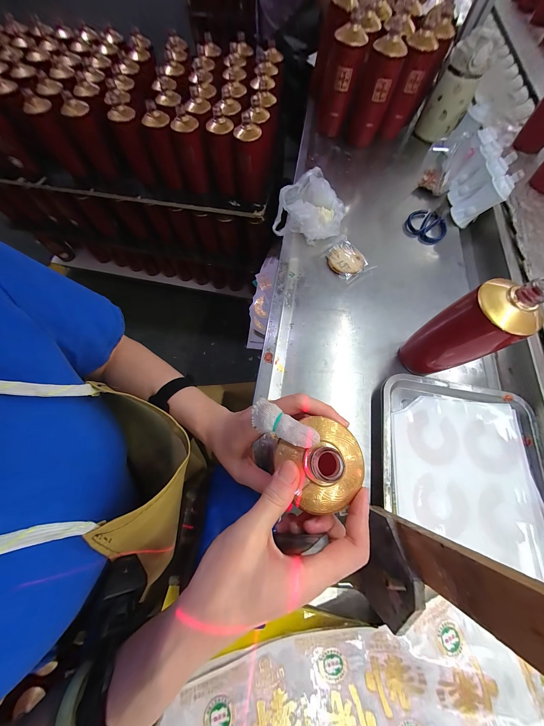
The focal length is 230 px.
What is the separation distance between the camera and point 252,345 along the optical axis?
770 millimetres

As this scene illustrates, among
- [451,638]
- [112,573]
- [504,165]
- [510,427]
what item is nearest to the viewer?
[112,573]

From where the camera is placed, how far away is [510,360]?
439mm

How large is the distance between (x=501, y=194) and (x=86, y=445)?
0.86m

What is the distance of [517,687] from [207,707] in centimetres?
35.7

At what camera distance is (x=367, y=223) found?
0.68m

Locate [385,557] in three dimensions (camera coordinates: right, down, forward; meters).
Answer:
(0.123, 0.211, 0.252)

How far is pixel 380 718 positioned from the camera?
26.3 centimetres

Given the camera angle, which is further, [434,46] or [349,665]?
[434,46]

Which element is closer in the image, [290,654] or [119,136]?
[290,654]

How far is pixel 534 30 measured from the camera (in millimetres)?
984

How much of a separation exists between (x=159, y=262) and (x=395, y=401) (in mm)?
1137

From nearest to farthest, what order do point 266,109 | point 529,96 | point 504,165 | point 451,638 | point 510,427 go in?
point 451,638 < point 510,427 < point 504,165 < point 266,109 < point 529,96

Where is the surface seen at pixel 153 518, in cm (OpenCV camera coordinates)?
(-9.6, 12.6, 18.8)

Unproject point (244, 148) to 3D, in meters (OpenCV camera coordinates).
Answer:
(-0.074, -0.583, 0.629)

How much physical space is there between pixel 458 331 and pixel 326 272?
271 millimetres

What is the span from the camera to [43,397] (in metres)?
0.17

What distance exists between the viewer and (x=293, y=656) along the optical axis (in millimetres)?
276

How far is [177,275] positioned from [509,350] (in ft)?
4.12

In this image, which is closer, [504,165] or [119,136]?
[504,165]

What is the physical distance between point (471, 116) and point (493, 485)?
925mm

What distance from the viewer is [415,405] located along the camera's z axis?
389 mm

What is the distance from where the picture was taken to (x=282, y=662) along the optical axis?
0.903 feet
